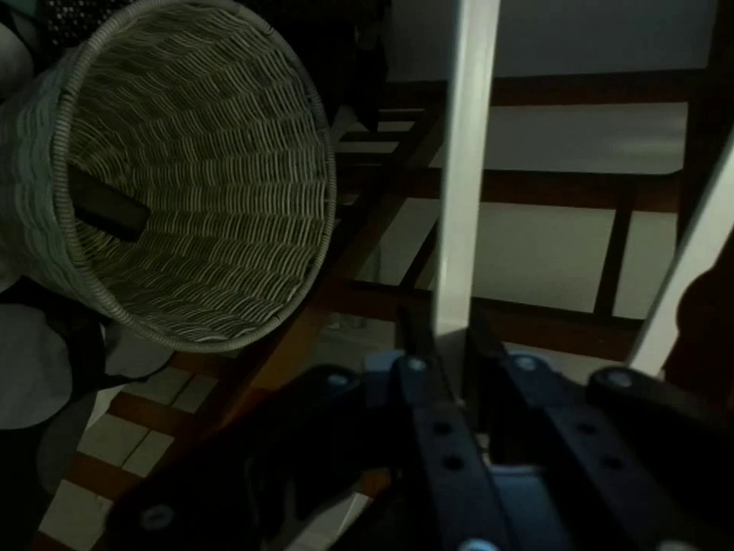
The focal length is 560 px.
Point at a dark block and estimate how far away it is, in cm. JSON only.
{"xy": [107, 207], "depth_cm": 59.9}
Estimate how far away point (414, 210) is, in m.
1.144
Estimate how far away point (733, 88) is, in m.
1.055
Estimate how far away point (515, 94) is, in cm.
128.8
